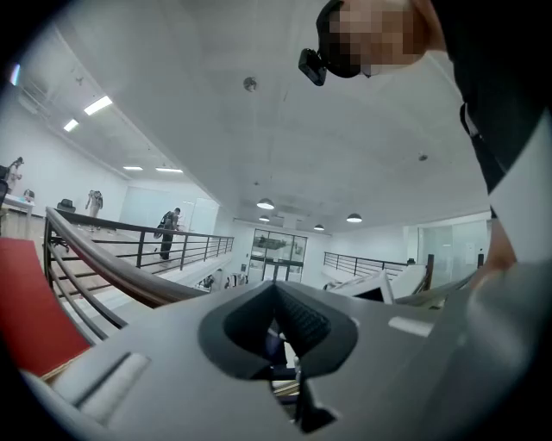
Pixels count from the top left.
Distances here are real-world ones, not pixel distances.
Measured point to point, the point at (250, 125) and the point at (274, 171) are 174cm apart.
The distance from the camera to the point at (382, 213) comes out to 356cm.
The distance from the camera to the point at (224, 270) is 637cm.
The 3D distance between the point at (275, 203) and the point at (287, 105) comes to 494cm.
